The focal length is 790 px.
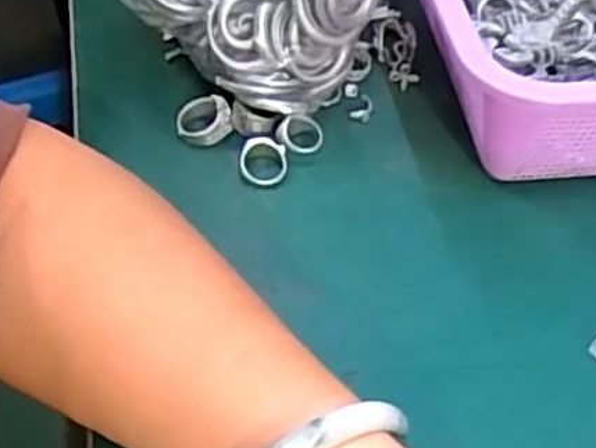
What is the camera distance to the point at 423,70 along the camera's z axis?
465mm

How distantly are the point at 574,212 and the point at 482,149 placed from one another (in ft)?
0.182

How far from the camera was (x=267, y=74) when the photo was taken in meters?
0.409

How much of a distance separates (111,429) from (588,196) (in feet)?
0.867

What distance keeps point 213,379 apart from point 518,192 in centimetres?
22.5

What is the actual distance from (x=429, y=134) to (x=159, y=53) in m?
0.158

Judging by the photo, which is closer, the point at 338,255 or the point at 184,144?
the point at 338,255

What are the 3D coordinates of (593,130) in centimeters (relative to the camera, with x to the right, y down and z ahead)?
(13.4, -4.2, 36.5)

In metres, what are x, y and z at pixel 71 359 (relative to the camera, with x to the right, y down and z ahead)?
(-0.077, 0.047, 0.271)

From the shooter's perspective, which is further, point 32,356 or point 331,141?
point 331,141

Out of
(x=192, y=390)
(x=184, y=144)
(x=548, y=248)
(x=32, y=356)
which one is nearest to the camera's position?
(x=192, y=390)

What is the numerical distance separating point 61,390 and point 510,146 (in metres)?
0.228

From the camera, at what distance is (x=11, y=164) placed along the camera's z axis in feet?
0.963

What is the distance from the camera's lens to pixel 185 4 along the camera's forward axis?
413mm

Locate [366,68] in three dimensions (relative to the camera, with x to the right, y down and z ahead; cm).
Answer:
(3.8, -8.4, 45.8)

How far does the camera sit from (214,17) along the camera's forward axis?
1.325 feet

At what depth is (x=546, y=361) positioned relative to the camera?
1.116 ft

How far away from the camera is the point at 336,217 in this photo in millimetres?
394

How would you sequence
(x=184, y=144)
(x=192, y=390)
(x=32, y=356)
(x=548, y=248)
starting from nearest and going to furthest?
1. (x=192, y=390)
2. (x=32, y=356)
3. (x=548, y=248)
4. (x=184, y=144)

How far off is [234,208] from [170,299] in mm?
136

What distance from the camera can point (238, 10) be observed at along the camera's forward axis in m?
0.401

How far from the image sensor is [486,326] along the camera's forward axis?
0.352 metres
